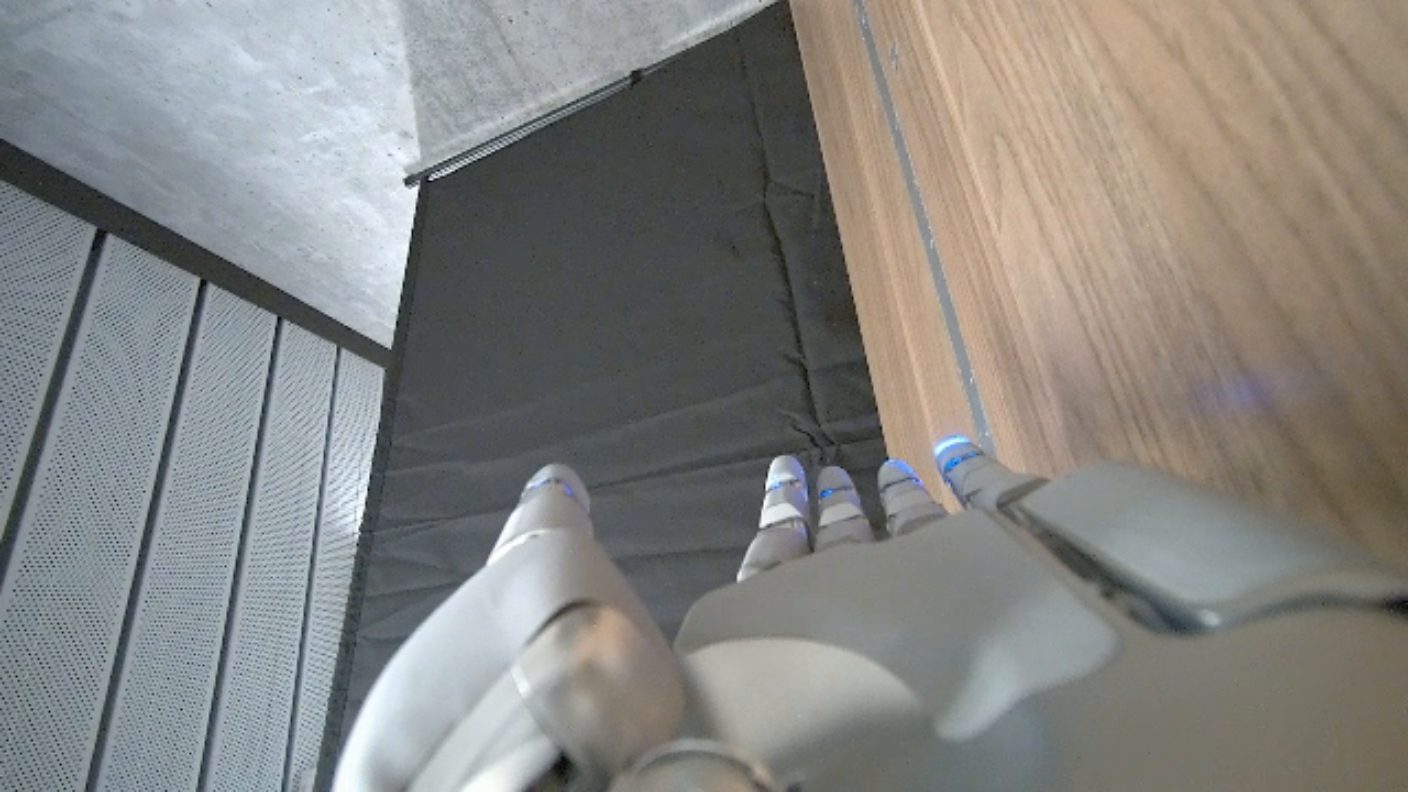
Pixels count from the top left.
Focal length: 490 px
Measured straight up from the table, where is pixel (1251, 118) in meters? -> 0.000 metres
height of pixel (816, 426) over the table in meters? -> 0.066 metres
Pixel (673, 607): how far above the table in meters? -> 0.291 metres
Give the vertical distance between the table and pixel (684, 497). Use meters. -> 0.261 metres
